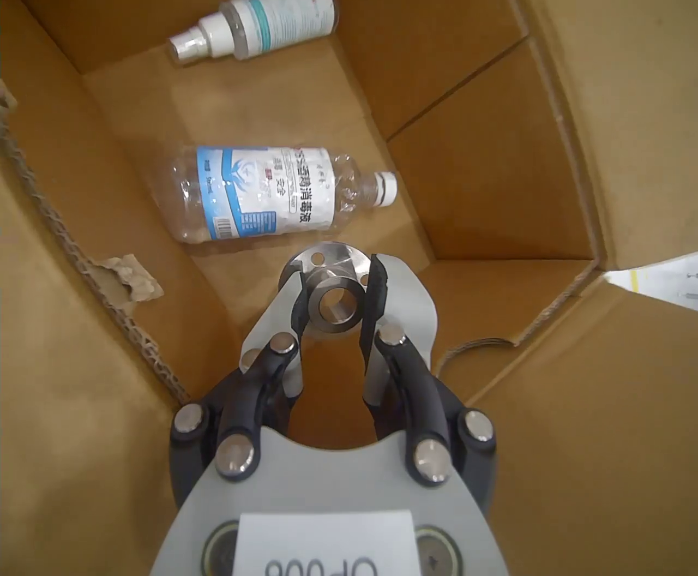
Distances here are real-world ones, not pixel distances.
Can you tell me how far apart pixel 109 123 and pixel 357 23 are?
21.9 cm

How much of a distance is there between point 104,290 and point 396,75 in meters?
0.257

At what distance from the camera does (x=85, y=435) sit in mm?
72

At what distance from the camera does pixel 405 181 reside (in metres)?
0.279

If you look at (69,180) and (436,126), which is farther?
(436,126)

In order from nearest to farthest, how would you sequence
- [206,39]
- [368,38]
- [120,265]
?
[120,265]
[206,39]
[368,38]

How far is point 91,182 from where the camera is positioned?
10.9cm

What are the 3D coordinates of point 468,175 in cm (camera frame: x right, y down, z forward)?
(11.1, -8.9, 21.3)

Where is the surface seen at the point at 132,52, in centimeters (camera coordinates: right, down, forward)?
(-15.4, -17.6, 18.4)

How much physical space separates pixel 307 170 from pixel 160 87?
0.465 feet

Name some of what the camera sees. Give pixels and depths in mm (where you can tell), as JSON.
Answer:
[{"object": "metal flange", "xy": [332, 304], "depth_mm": 134}, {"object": "clear bottle", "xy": [255, 194]}]

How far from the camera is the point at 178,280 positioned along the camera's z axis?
152mm

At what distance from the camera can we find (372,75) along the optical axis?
236mm

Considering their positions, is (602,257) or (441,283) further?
(441,283)

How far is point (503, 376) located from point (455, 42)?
21.1cm

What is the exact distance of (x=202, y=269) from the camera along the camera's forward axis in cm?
22.3

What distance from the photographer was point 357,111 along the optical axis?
25.8 cm

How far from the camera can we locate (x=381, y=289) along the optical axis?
9.3cm
